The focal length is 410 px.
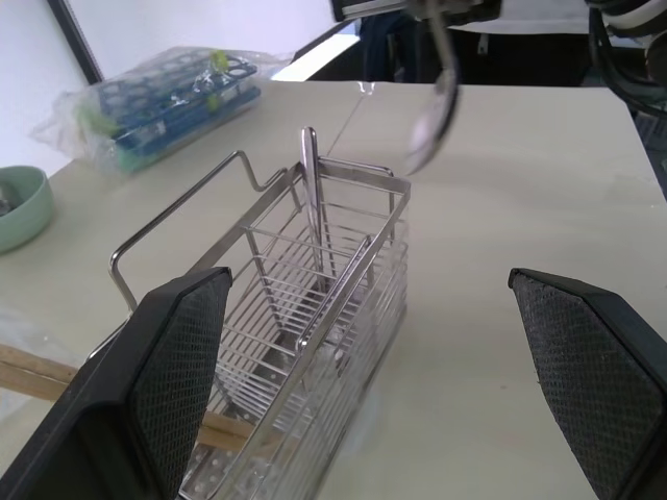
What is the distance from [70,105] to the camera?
60.3 centimetres

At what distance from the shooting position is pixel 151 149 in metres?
0.577

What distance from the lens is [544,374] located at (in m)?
0.088

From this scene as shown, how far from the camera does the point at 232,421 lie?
0.699 feet

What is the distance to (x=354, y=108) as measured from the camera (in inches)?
25.81

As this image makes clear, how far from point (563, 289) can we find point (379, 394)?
0.239 m

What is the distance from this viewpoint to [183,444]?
0.072 metres

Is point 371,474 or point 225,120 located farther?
point 225,120

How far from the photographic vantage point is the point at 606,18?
0.901ft

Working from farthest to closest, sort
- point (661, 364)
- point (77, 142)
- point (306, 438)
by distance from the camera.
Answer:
point (77, 142)
point (306, 438)
point (661, 364)

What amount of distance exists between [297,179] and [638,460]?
245 millimetres

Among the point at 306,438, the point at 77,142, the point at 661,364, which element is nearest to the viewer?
the point at 661,364

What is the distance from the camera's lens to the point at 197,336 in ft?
0.259

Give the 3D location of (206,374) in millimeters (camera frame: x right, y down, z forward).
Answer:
(-25, 25, 84)

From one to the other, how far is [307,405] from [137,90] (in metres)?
0.580

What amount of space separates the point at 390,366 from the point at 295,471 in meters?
0.113

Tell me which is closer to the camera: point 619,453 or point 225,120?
point 619,453

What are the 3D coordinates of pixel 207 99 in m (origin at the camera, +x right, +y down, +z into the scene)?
(-0.186, -0.234, 0.620)

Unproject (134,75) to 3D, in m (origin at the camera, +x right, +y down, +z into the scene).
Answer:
(-0.304, -0.278, 0.634)

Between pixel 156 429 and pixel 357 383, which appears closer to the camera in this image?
pixel 156 429

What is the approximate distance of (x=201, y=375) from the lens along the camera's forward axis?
0.080 m

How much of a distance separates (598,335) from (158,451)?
7.5cm

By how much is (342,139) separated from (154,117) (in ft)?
0.865
